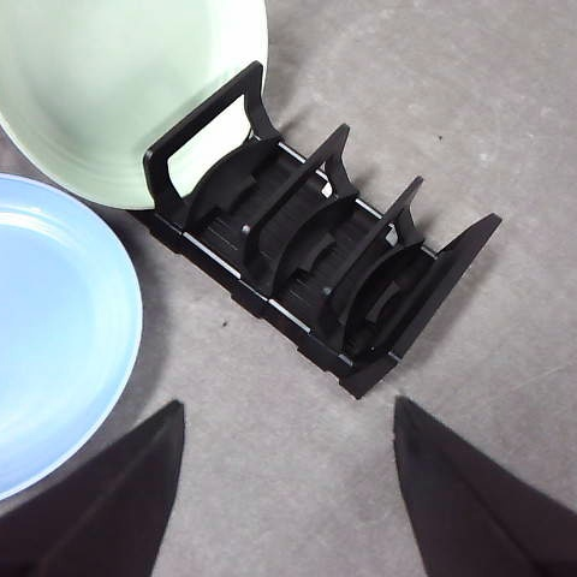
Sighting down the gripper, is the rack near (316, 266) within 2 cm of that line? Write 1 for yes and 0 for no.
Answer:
0
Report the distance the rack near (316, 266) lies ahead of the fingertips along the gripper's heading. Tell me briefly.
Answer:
24.4 cm in the pointing direction.
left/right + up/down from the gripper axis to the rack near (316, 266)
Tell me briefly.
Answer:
Shift 1.9 cm right and 4.8 cm down.
